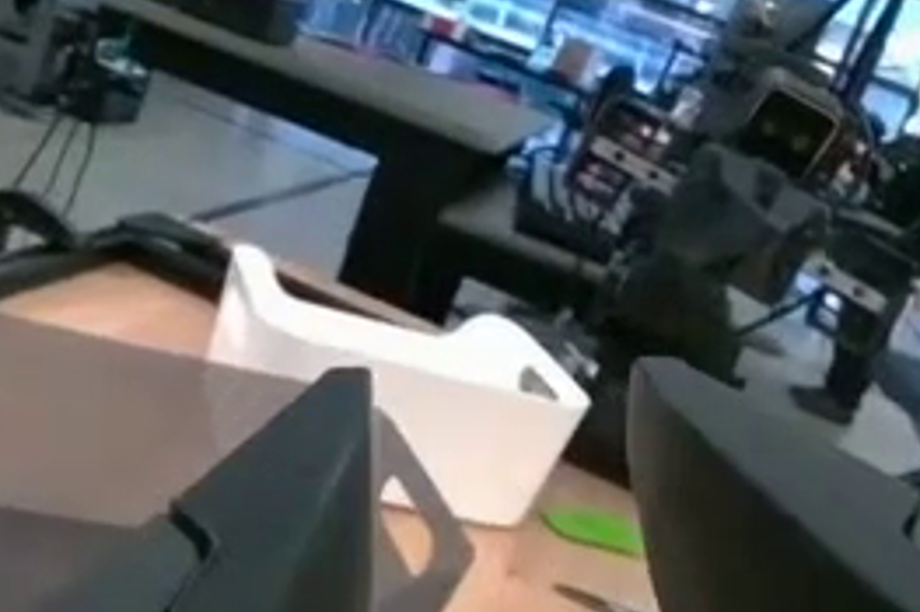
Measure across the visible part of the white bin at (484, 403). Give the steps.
True size ≈ 20.8 cm
Edge pixels: (233, 258), (554, 464)
Size in pixels = sqrt((554 - 233)^2 + (464 - 258)^2) = 381 px
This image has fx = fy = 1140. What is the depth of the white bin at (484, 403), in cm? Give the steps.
Distance from the camera = focal length * true size / size in pixels = 1140 * 20.8 / 381 = 62.2 cm
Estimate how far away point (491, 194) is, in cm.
123.1
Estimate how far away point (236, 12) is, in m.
1.205
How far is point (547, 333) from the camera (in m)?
0.882
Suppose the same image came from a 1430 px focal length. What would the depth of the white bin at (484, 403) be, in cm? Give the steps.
Distance from the camera = focal length * true size / size in pixels = 1430 * 20.8 / 381 = 78.1 cm
